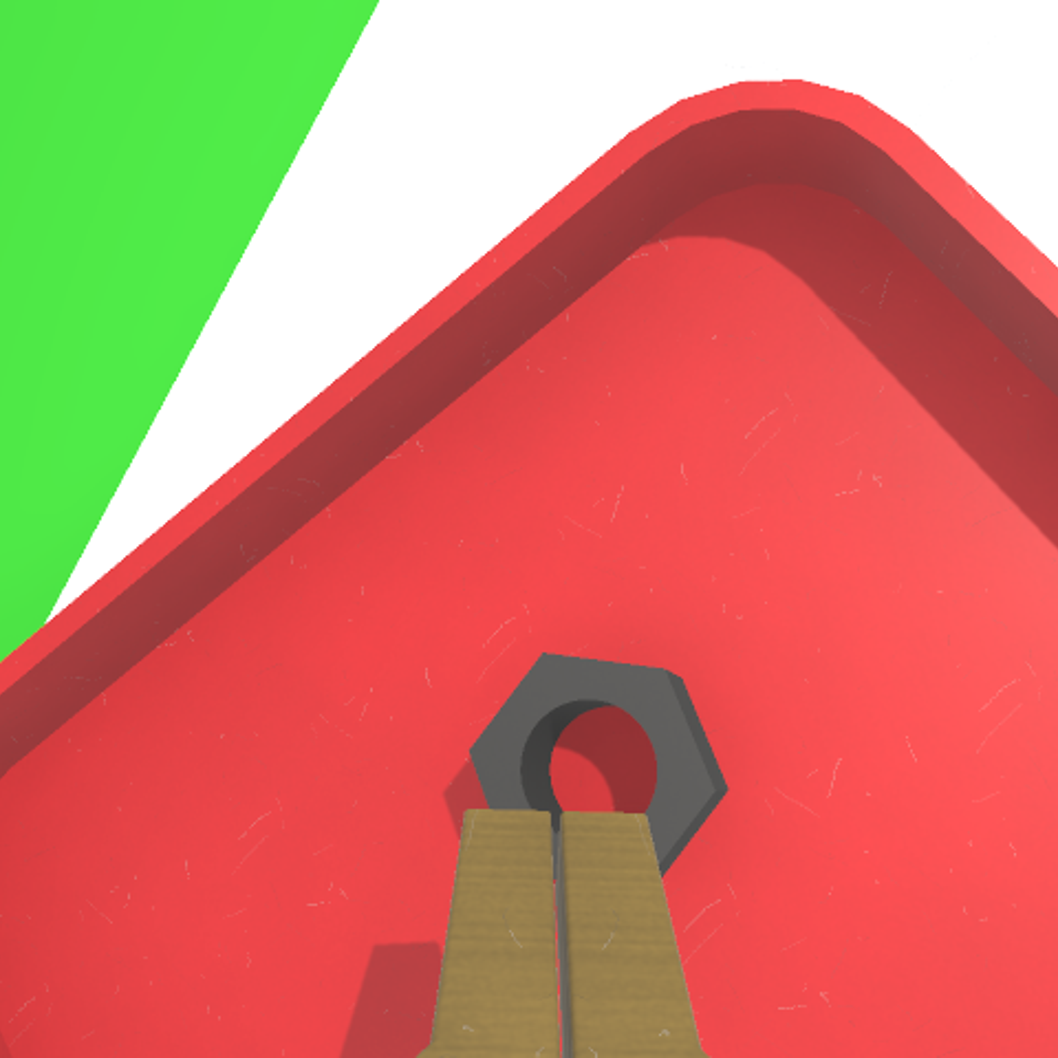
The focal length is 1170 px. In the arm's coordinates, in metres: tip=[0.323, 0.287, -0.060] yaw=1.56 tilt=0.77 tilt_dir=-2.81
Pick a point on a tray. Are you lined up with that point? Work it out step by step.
Tray: at (638, 481)
Where the gripper would land, going straight down: (615, 839)
Gap right in the image ≈ 0.000 m
Gap up in the image ≈ 0.057 m
Image right, in the arm's axes = (cos(yaw), sin(yaw)) = (cos(1.56), sin(1.56)) = (0.011, 1.000)
Image up, in the arm's axes = (-sin(yaw), cos(yaw)) = (-1.000, 0.011)
Move = gap right × image right + gap up × image up = 0.000 × (0.011, 1.000) + 0.057 × (-1.000, 0.011) = (-0.057, 0.001) m
Goal = tip + move = (0.323, 0.287) + (-0.057, 0.001) = (0.266, 0.288) m
Length of the move = √((-0.057)² + 0.001²) = 0.057 m
Lined up (within 0.02 m)? 0.057 ≥ 0.02, so no
